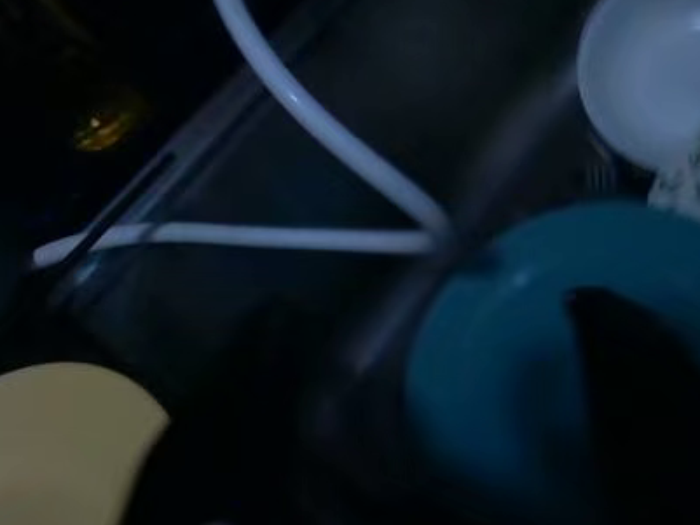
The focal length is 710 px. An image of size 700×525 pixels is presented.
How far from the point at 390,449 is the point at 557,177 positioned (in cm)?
23.2

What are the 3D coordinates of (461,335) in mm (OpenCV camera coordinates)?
(68, 44, 434)

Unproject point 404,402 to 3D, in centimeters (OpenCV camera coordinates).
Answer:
(3.4, 8.6, 44.5)

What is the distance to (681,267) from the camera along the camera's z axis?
0.374m

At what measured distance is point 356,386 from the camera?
1.525 feet

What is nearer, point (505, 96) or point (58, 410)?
point (58, 410)

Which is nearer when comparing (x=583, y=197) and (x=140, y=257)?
(x=140, y=257)

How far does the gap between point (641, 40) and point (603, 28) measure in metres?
0.028

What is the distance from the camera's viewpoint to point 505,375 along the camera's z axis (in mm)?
410

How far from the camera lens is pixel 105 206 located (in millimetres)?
374

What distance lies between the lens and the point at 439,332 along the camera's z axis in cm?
44.1

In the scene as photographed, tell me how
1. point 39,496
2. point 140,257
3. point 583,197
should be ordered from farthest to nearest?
point 583,197 > point 140,257 > point 39,496

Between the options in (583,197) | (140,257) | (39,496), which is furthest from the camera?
(583,197)

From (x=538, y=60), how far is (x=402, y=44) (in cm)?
13.0

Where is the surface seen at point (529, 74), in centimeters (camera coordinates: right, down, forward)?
(13.4, -14.0, 51.4)

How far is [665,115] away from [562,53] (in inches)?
3.92

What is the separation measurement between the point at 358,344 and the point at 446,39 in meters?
0.211

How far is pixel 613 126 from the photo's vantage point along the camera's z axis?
0.472 meters

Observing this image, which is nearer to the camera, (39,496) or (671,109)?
(39,496)

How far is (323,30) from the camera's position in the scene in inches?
16.19

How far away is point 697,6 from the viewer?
46.4 centimetres

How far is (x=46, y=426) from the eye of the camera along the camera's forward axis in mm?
275

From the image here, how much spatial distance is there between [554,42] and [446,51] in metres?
0.107
